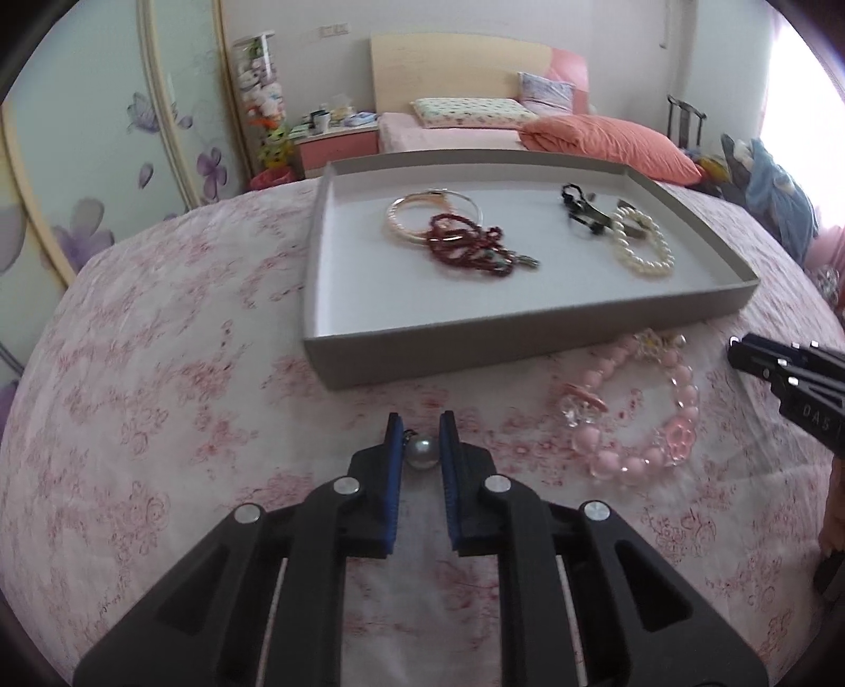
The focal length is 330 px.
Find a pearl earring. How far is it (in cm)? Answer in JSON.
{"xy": [421, 451], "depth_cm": 11.6}
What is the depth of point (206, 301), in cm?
18.4
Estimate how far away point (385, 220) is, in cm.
23.1
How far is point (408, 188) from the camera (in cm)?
26.0
